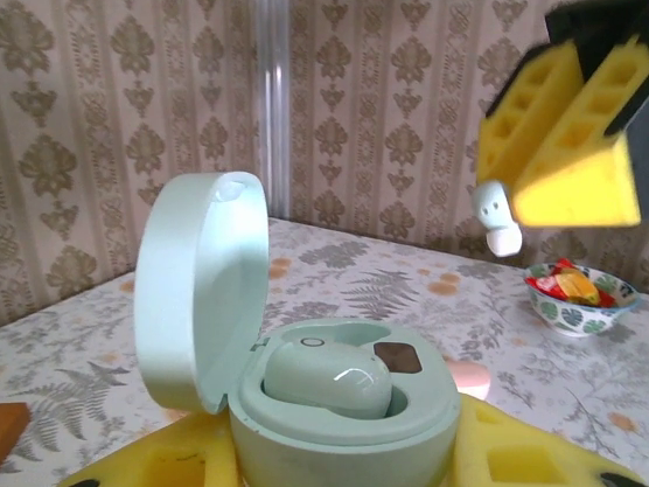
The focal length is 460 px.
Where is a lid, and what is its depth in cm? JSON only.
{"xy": [192, 348], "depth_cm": 5.9}
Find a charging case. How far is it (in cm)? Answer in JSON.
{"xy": [327, 468], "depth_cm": 6.1}
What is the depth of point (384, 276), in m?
0.660
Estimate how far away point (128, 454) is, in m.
0.067
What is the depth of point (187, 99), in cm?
69.4
